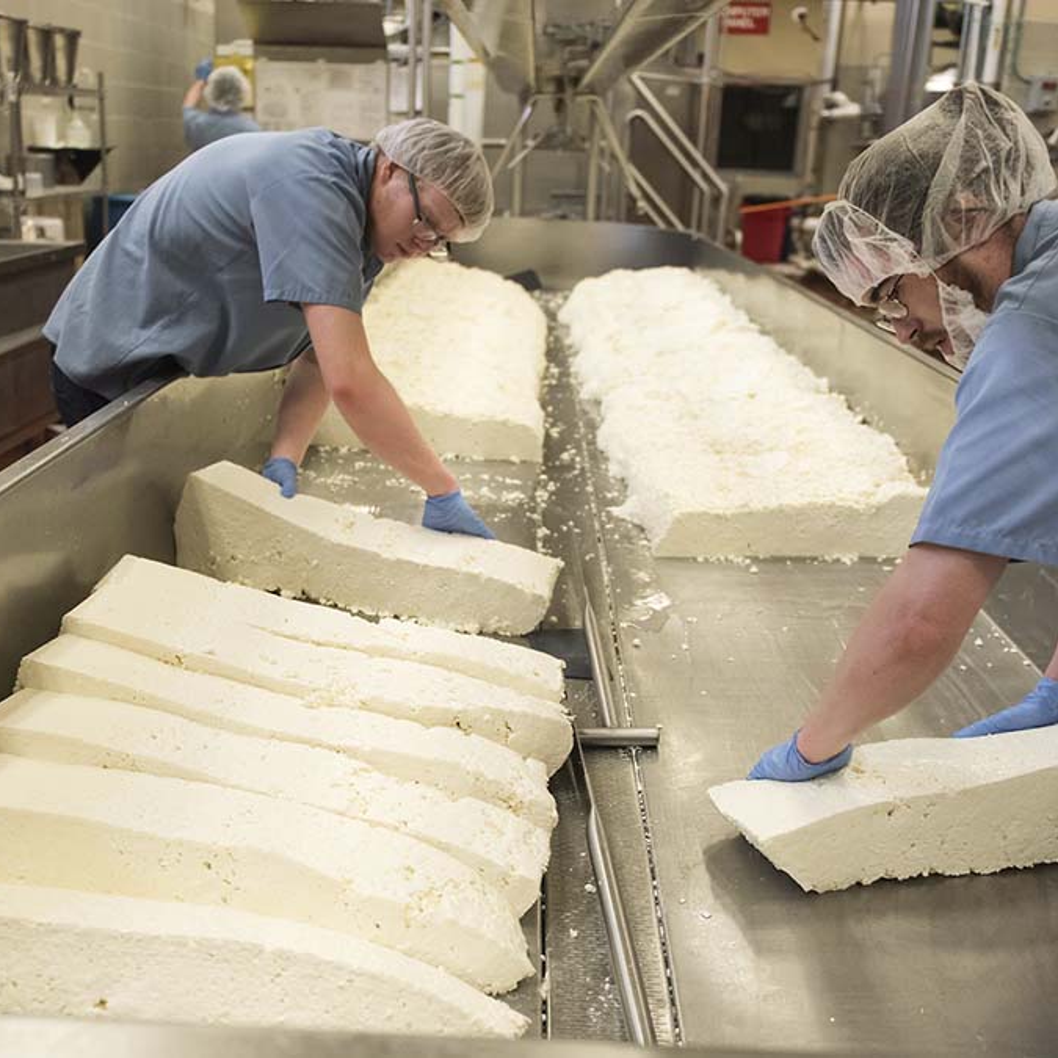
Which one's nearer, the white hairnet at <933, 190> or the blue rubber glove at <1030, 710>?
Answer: white hairnet
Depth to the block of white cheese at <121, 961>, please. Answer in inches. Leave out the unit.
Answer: 49.6
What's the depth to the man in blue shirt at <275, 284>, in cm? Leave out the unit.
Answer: 205.9
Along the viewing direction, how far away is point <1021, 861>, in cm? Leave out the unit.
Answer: 163.5
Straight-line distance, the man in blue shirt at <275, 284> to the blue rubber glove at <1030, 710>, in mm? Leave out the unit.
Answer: 1160
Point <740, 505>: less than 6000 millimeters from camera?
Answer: Yes.
